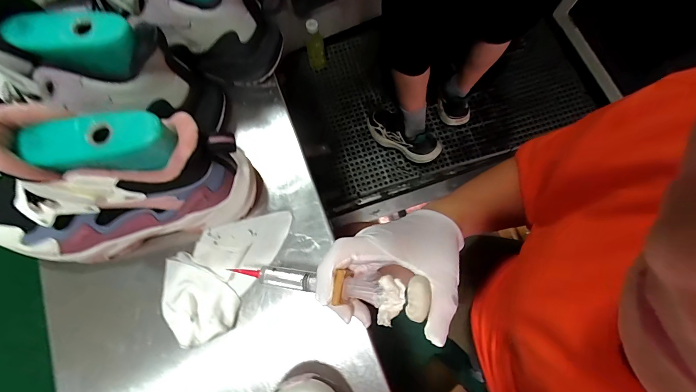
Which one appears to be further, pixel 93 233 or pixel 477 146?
pixel 477 146

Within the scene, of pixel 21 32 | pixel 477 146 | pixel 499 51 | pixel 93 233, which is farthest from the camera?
pixel 477 146

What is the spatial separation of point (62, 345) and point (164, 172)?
0.784 ft

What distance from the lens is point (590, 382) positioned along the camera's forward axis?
8.27 inches

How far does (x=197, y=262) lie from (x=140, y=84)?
0.170m

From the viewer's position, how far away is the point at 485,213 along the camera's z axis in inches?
14.03

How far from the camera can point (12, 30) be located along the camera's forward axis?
9.58 inches

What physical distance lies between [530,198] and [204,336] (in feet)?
1.118

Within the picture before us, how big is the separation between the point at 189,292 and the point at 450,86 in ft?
3.281

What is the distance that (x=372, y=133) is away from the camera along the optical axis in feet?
3.779

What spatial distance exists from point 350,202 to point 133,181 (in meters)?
0.921

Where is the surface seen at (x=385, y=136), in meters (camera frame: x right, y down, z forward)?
(0.126, -0.199, 1.117)

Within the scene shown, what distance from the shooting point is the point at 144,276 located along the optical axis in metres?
0.387

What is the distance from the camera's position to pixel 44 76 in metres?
0.259

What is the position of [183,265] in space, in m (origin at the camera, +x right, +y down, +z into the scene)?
(-0.161, 0.068, 0.327)

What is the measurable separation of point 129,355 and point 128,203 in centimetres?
20.5

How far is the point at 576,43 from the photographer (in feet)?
3.899

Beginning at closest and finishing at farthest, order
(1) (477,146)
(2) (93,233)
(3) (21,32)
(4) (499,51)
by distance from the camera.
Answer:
(3) (21,32) < (2) (93,233) < (4) (499,51) < (1) (477,146)

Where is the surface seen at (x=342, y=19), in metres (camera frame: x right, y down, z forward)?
(-0.020, -0.617, 1.171)

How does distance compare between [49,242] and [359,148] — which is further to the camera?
[359,148]

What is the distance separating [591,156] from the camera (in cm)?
23.7

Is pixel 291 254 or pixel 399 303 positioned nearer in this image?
pixel 399 303

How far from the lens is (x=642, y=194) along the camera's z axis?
8.02 inches
